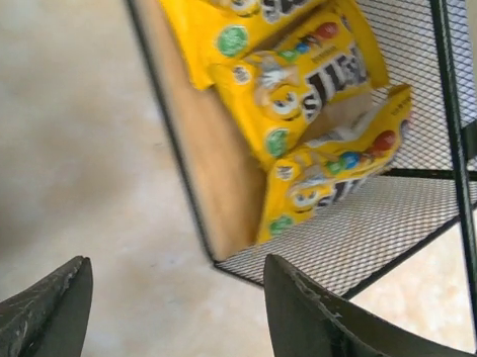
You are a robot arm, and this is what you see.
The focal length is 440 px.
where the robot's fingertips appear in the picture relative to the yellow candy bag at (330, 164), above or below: below
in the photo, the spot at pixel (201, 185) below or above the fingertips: above
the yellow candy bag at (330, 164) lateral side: right
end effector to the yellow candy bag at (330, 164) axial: 9 centimeters
